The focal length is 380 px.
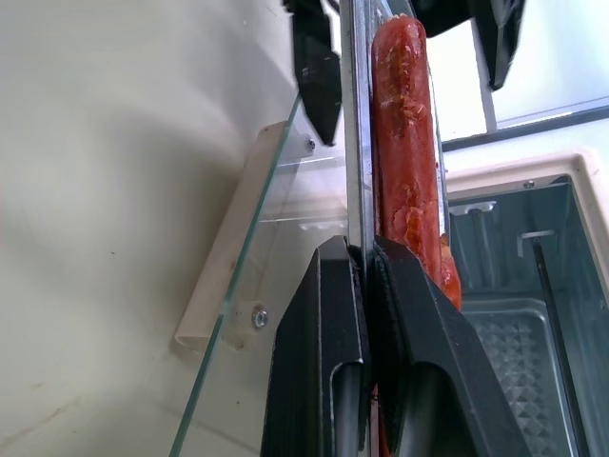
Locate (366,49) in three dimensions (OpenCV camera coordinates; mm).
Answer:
(20, -52, 109)

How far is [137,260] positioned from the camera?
6.20 inches

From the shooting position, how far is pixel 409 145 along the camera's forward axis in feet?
0.326

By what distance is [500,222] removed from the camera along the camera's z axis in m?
0.311

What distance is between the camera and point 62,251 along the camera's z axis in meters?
0.130

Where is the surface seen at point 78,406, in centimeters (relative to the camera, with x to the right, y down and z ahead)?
(-7.5, 6.1, 12.6)

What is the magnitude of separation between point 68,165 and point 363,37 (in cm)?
11.2

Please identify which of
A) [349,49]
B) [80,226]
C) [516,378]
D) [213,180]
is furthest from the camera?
[516,378]

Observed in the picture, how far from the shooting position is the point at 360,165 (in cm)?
9.1

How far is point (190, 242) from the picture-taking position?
0.613ft

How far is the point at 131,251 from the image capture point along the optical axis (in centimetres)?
15.6

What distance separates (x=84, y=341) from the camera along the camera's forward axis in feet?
0.433

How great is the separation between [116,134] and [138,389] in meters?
0.105

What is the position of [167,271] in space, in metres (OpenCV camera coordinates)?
(-0.060, 0.020, 0.171)

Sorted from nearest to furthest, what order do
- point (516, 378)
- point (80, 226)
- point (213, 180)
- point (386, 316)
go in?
point (386, 316) → point (80, 226) → point (213, 180) → point (516, 378)

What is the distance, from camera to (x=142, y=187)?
166 mm

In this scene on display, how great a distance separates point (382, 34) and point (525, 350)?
0.333 m

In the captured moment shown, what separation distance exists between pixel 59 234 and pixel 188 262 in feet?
0.205

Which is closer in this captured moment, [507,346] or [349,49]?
[349,49]

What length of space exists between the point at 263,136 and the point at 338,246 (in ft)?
0.627

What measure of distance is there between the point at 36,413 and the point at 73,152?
3.52 inches

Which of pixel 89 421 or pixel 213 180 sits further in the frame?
pixel 213 180

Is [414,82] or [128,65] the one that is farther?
[128,65]
